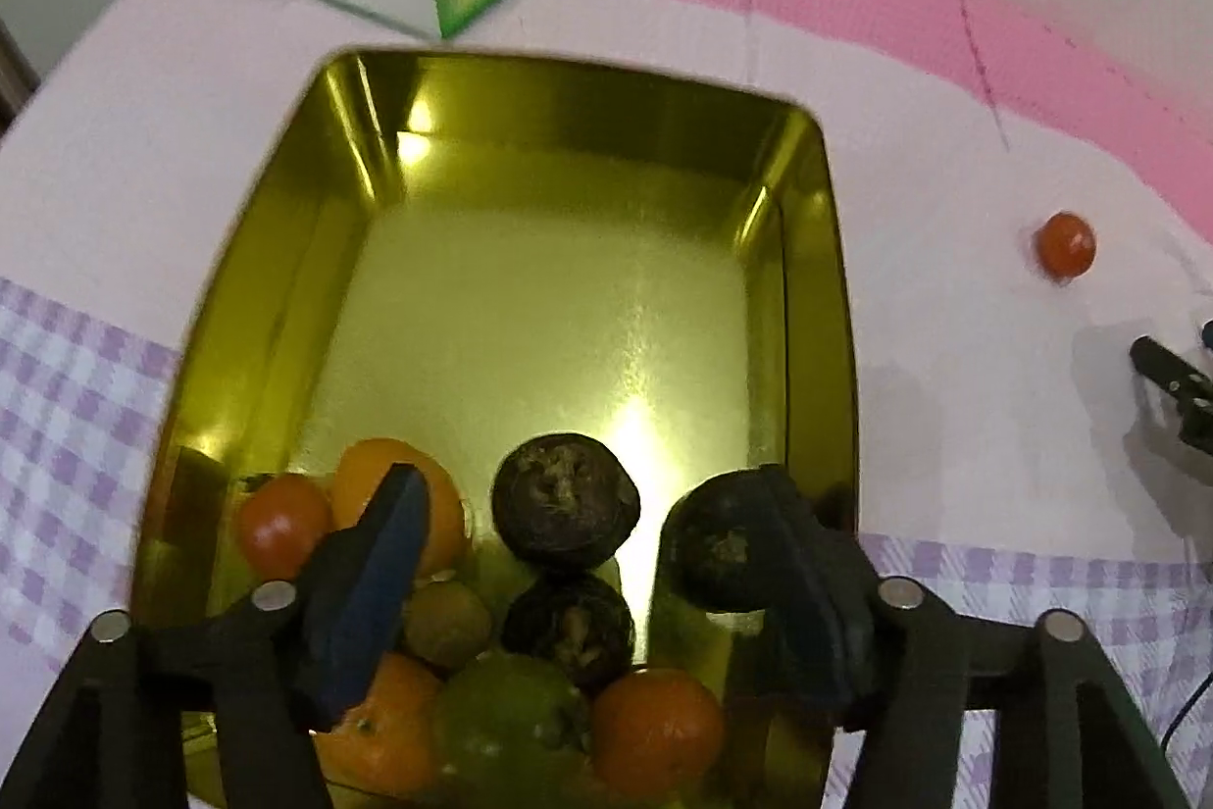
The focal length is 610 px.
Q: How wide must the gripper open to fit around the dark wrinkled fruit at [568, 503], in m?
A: Approx. 0.038 m
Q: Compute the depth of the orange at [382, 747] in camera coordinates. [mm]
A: Approx. 115 mm
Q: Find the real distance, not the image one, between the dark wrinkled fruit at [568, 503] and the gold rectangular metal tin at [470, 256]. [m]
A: Approx. 0.098 m
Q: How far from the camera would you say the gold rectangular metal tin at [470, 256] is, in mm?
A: Approx. 210 mm
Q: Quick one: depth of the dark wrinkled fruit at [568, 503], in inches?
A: Approx. 5.9 in
